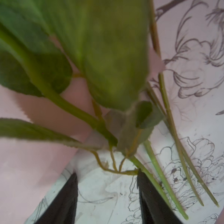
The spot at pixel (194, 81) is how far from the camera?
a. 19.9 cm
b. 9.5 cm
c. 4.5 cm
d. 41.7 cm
b
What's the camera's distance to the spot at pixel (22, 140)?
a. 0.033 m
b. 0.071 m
b
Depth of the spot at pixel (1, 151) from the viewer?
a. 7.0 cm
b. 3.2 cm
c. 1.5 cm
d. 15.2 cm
a
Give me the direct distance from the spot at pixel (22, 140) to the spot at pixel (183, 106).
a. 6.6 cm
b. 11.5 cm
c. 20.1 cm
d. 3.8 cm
b
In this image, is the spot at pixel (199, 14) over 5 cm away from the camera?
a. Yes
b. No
a
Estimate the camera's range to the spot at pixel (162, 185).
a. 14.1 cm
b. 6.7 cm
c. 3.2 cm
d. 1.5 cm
a
